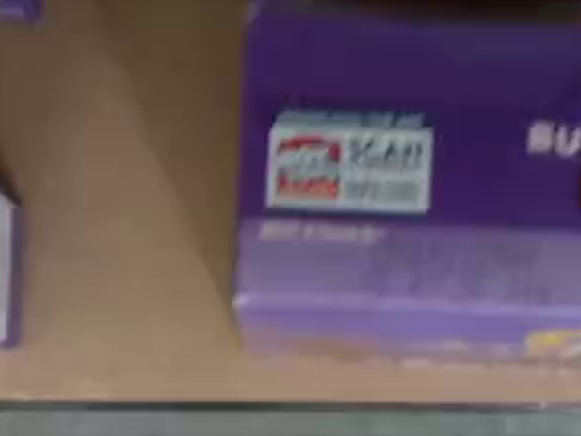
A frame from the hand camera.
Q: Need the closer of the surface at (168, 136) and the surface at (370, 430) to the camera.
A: the surface at (168, 136)
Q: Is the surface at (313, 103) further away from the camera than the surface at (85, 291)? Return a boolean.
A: false
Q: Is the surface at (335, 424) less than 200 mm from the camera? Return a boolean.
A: false
